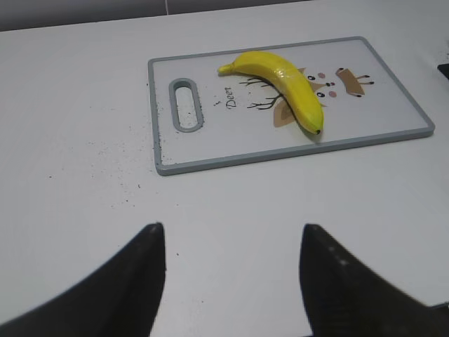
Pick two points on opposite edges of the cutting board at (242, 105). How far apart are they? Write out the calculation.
Physical size ≈ 35.5 cm
Opposite edges: (152, 118), (401, 84)
Apparent size = √((401 - 152)² + (118 - 84)²) = 251 px
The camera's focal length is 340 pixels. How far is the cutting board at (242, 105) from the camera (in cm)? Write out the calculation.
Depth = focal length · physical size / apparent size = 340 · 35.5 / 251 = 48.1 cm
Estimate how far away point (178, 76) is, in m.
0.52
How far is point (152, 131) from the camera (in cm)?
45.8
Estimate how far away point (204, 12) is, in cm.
64.3
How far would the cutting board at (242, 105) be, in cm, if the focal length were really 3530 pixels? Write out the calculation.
Depth = focal length · physical size / apparent size = 3530 · 35.5 / 251 = 499.3 cm
